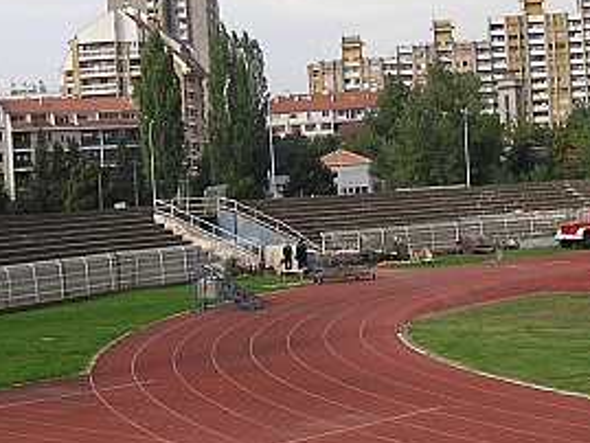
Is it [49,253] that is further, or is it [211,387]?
[49,253]

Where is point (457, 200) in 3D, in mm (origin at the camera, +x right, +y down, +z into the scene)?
(8417, -1082, 66595)

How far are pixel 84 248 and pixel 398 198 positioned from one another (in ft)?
70.8

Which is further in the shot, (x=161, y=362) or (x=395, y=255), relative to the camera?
(x=395, y=255)

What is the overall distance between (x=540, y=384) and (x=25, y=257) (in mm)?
27783

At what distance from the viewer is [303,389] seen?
971 inches

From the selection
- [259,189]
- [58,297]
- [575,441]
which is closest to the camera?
[575,441]

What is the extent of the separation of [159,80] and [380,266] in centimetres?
2693

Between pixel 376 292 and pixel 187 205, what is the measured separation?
17667 mm

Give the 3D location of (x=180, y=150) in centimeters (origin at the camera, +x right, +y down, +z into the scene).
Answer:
(-677, -423, 7620)

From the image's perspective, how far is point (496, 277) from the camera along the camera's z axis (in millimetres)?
46251

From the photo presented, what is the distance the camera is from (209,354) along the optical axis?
30.0 m

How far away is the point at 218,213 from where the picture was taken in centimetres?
5792

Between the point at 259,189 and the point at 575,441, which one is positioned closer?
the point at 575,441

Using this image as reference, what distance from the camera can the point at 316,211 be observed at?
6216 cm

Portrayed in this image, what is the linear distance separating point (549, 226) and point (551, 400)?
40.7m

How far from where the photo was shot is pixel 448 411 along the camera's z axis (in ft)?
70.4

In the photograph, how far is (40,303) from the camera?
141 feet

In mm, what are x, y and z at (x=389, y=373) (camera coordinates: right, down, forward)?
(1894, 3059, 25860)

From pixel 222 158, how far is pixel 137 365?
1994 inches

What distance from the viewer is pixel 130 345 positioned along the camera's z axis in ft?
105

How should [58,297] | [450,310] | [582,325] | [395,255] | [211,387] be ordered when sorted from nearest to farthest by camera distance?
[211,387]
[582,325]
[450,310]
[58,297]
[395,255]

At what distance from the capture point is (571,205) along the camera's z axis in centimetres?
6746
